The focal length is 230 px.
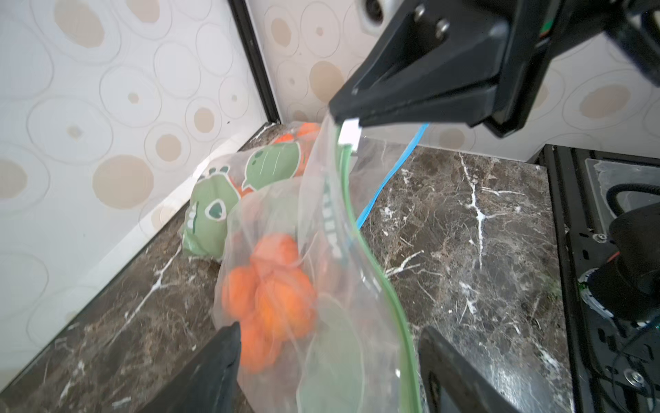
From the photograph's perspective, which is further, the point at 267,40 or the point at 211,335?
the point at 267,40

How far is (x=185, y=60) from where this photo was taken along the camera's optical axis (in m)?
0.51

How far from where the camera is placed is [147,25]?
44.0 centimetres

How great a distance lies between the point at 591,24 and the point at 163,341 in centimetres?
52.6

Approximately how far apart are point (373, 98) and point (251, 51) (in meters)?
0.66

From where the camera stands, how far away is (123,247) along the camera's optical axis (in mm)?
485

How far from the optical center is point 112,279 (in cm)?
45.3

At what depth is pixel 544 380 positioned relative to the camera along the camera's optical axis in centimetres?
27.1

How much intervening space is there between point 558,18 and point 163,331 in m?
0.52

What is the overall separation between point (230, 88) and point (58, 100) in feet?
1.12

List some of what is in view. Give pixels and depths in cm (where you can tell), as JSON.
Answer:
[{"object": "white slider", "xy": [349, 129], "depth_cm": 12.5}, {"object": "oranges", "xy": [275, 286]}]

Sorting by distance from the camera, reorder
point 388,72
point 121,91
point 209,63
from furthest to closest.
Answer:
point 209,63
point 121,91
point 388,72

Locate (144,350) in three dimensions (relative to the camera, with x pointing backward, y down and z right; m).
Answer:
(-0.357, 0.209, -0.282)

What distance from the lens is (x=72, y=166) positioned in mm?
398

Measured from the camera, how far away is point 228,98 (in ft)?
2.08

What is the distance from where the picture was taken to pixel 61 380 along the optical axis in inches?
13.63

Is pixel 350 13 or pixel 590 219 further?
pixel 350 13

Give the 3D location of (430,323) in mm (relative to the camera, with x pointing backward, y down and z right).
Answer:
(-323, 154, 145)
